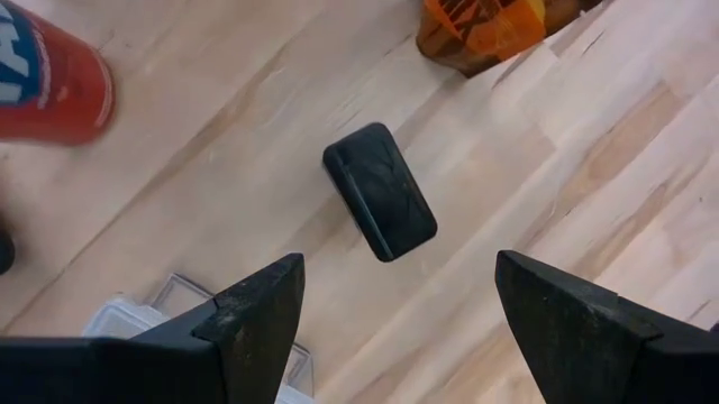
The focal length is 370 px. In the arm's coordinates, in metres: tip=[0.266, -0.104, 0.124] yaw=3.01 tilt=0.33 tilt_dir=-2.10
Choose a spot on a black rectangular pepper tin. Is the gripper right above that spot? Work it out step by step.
Black rectangular pepper tin: at (381, 191)
Spot straight below the gripper: (369, 243)
Error right in the image ≈ 0.005 m
Error up in the image ≈ 0.024 m
Image right, in the arm's axes = (cos(yaw), sin(yaw)) = (cos(3.01), sin(3.01)) = (-0.991, 0.131)
Image up, in the arm's axes = (-sin(yaw), cos(yaw)) = (-0.131, -0.991)
Move = error right × image right + error up × image up = 0.005 × (-0.991, 0.131) + 0.024 × (-0.131, -0.991) = (-0.008, -0.023) m
Target = tip + move = (0.266, -0.104) + (-0.008, -0.023) = (0.258, -0.127) m
Distance to move = √((-0.008)² + (-0.023)²) = 0.024 m
Lined up (within 0.02 m)? 0.024 ≥ 0.02, so no
